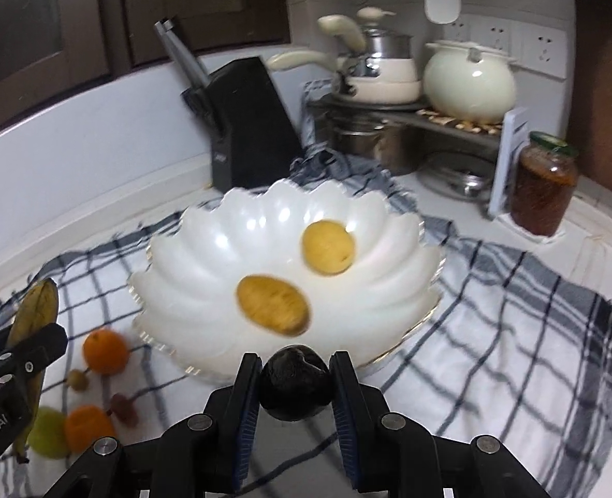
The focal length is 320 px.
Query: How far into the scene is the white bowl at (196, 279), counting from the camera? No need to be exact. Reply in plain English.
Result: I'd estimate 13 inches.
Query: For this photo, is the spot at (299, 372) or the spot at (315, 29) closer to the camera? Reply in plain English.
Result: That would be the spot at (299, 372).
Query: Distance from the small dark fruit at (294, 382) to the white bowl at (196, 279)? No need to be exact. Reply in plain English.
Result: They're about 10 inches apart.
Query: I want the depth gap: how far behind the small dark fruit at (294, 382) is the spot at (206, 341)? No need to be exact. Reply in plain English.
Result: Around 7 inches deeper.
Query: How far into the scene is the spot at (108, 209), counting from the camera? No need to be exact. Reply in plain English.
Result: I'd say 19 inches.
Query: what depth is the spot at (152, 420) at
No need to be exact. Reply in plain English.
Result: Maybe 9 inches.
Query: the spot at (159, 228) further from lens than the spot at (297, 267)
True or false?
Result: true
